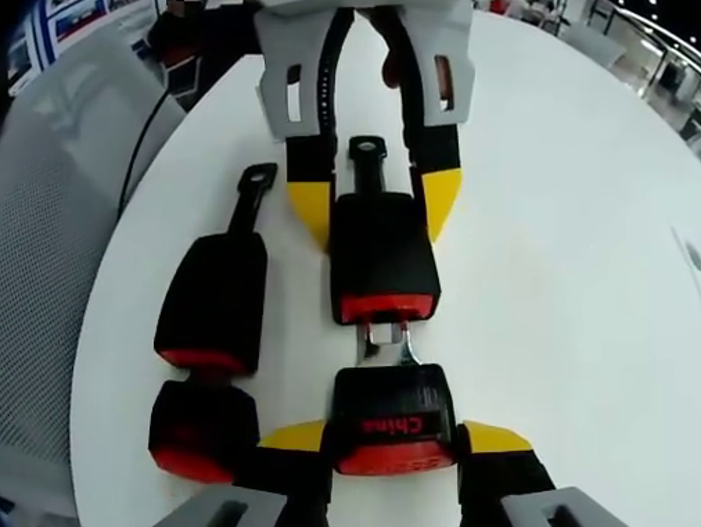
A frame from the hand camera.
(1) What's the distance to the spot at (525, 79) from the camera position?
a) 0.36m
b) 0.19m
Solution: a)
(2) Which of these is closer to the viewer: the spot at (457, 370) or the spot at (481, 121)?
a) the spot at (457, 370)
b) the spot at (481, 121)
Solution: a)
(3) I'd like the distance from the camera to the spot at (421, 40).
a) 0.10m
b) 0.25m
c) 0.16m
Solution: a)
(4) What's the camera's distance to the spot at (597, 358)?
a) 0.35m
b) 0.08m
c) 0.22m
d) 0.13m
Solution: d)
